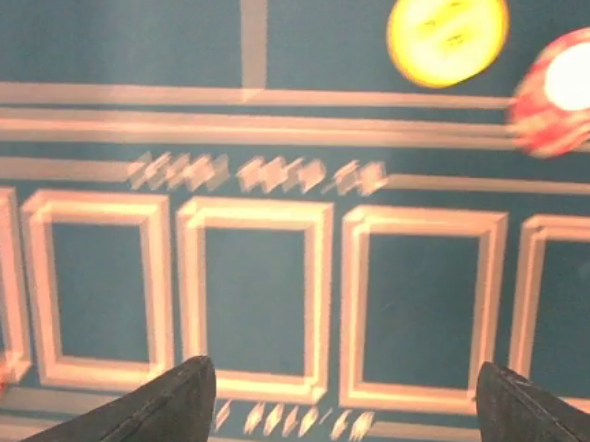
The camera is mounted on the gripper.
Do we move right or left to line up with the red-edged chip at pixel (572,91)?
right

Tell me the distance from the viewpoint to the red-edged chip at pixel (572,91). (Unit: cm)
24.0 centimetres

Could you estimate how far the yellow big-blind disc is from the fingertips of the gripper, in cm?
18.9 centimetres

